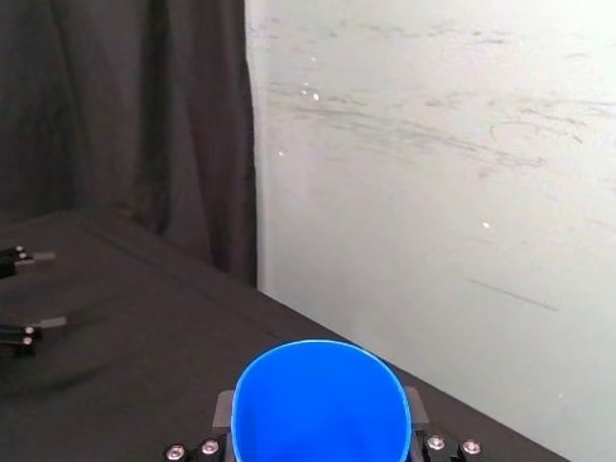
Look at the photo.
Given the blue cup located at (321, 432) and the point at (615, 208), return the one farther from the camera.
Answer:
The point at (615, 208)
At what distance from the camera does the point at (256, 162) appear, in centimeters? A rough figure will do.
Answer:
About 98cm
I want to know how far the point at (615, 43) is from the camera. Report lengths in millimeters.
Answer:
About 536mm
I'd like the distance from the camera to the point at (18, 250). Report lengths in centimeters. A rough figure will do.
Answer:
About 42cm
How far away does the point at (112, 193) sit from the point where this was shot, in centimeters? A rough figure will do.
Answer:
About 88cm
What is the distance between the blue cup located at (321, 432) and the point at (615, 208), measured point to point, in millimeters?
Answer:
About 526mm
